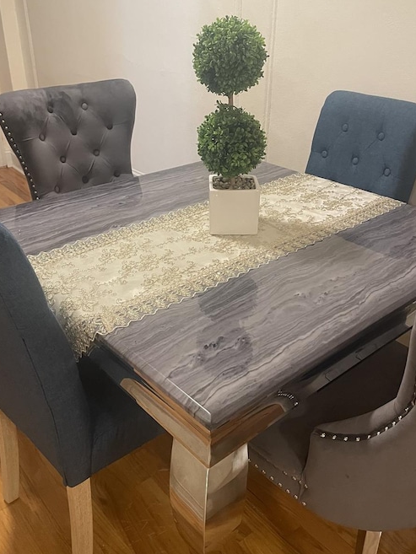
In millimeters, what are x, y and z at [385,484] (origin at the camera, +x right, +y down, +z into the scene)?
(321, 376, 980)

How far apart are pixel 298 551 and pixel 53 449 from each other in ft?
2.43

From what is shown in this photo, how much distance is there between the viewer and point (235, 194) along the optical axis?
4.41 ft

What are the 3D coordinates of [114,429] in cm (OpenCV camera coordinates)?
(-21, 34, 120)

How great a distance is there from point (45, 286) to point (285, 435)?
0.60 m

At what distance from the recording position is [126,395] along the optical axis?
1.25 metres

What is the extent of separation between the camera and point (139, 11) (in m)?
2.90

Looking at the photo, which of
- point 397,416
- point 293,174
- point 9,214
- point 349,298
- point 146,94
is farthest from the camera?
point 146,94

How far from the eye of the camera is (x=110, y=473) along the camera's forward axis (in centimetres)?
170

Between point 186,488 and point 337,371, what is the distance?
14.8 inches

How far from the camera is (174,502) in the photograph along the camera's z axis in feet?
3.41

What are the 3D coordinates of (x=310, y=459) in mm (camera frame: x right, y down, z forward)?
(199, 355, 1056)

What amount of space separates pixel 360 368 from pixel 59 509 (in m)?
0.96

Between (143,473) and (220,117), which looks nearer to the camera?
(220,117)

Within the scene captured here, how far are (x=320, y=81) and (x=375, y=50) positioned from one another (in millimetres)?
268

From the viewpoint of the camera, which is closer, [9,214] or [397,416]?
[397,416]

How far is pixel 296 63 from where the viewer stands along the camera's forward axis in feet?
7.28

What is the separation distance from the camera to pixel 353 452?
97 cm

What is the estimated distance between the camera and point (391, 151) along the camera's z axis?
182 centimetres

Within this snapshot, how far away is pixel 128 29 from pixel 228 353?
2.60 metres

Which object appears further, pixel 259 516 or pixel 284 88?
pixel 284 88

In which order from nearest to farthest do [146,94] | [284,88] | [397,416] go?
[397,416]
[284,88]
[146,94]

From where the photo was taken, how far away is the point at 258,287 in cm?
116
